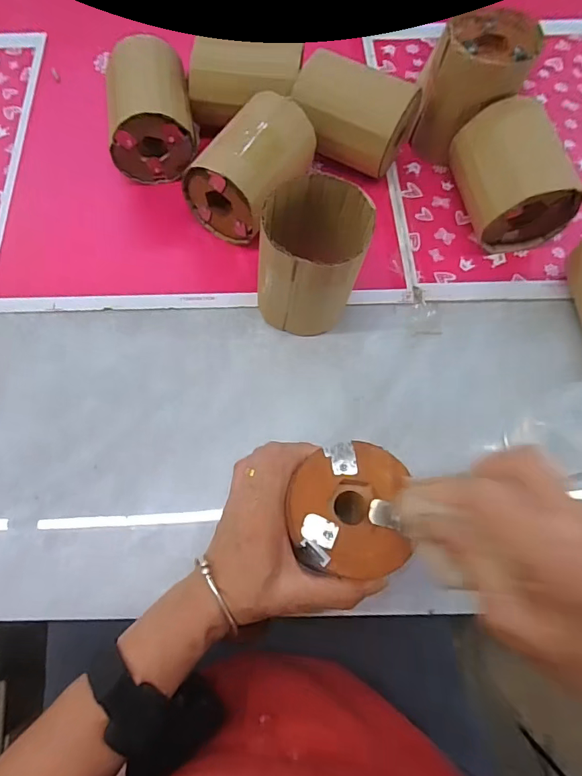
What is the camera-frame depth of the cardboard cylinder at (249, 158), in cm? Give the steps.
Edges: (303, 110), (201, 224)
True size parallel to the image plane ≈ 14.9 cm
Size in pixels = √((303 - 201)² + (224 - 110)²) = 153 px
Focal length ≈ 440 px
Distance from the camera = focal length × true size / size in pixels = 440 × 14.9 / 153 = 42.8 cm
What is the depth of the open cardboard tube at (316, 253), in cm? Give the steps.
Edges: (316, 171), (316, 336)
True size parallel to the image plane ≈ 14.2 cm
Size in pixels = 336 - 171 = 165 px
Distance from the camera = focal length × true size / size in pixels = 440 × 14.2 / 165 = 37.9 cm
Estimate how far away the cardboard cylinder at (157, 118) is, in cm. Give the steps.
Edges: (146, 34), (156, 184)
True size parallel to the image plane ≈ 15.6 cm
Size in pixels = √((156 - 146)² + (184 - 34)²) = 150 px
Distance from the camera = focal length × true size / size in pixels = 440 × 15.6 / 150 = 45.8 cm
